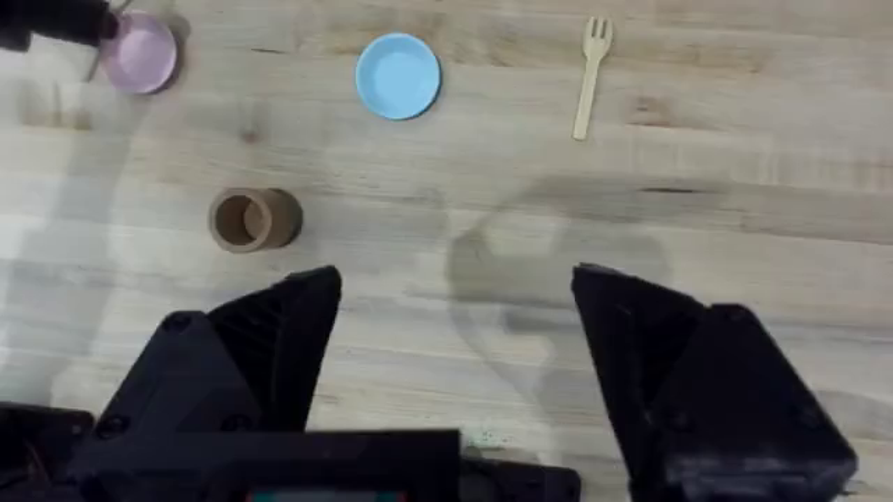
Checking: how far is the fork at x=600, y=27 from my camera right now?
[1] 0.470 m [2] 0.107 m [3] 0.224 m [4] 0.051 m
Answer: 1
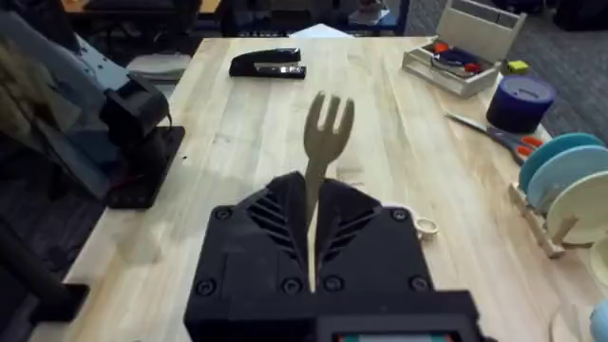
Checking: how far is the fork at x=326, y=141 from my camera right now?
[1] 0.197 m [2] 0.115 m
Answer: 1
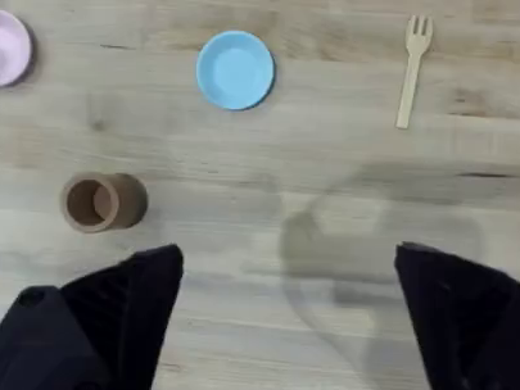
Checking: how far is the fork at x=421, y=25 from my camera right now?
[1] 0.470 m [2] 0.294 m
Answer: 1
